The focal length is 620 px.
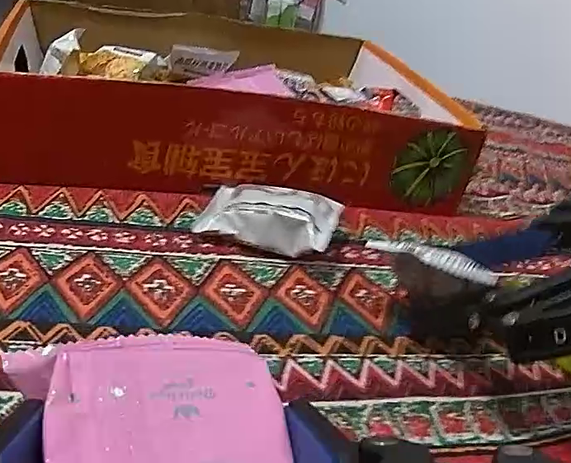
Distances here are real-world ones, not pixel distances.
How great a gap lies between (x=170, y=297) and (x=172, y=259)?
33 mm

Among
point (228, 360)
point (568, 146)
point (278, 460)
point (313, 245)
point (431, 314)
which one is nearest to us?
point (278, 460)

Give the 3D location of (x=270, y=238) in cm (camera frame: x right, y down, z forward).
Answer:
(-0.8, 0.4, 32.7)

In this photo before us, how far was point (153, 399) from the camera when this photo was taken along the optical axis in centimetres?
13.2

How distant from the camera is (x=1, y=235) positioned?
289mm

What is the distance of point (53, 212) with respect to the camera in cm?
31.9

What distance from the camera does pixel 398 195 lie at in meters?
0.415

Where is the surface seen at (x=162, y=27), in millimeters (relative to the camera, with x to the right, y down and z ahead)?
(-104, -184, 523)

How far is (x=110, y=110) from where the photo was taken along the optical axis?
1.067 ft

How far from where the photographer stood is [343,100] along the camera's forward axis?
1.597 ft

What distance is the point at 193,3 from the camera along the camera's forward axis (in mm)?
1154

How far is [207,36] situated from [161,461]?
478mm

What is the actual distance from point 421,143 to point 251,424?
0.298 metres

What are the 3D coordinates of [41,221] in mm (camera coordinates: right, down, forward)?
(-129, -6, 310)

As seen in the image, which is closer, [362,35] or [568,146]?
[568,146]

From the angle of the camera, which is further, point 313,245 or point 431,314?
point 313,245

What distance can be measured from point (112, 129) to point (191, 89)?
0.163ft

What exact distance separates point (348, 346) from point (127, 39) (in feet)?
1.196

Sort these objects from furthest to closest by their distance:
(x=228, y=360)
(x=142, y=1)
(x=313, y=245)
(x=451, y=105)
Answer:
1. (x=142, y=1)
2. (x=451, y=105)
3. (x=313, y=245)
4. (x=228, y=360)

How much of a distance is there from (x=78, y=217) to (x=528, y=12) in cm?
106.2

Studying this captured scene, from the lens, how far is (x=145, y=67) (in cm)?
46.8

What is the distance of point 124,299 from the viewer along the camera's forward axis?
27.3cm

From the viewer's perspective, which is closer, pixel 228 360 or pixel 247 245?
pixel 228 360
